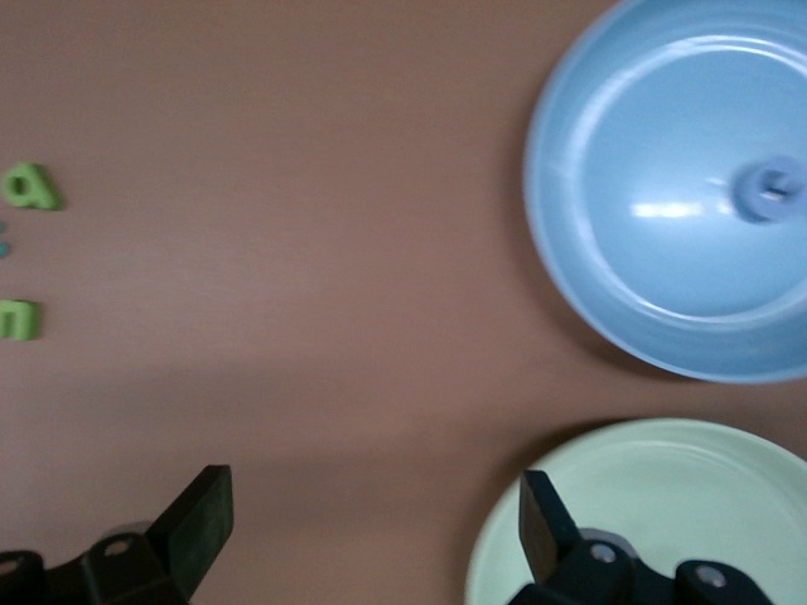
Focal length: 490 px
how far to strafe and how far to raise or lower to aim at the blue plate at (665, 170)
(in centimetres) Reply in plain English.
To center the blue plate at (665, 170) on the tool axis, the gripper moves 14.4 centimeters to the right and 12.5 centimeters up.
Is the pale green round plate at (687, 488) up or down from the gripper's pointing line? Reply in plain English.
For pointing at the pale green round plate at (687, 488), the required vertical shift in the gripper's frame is down.
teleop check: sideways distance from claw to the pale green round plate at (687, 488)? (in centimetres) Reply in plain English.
The left-right offset of the pale green round plate at (687, 488) with respect to the end effector is 15.6 centimeters to the right.
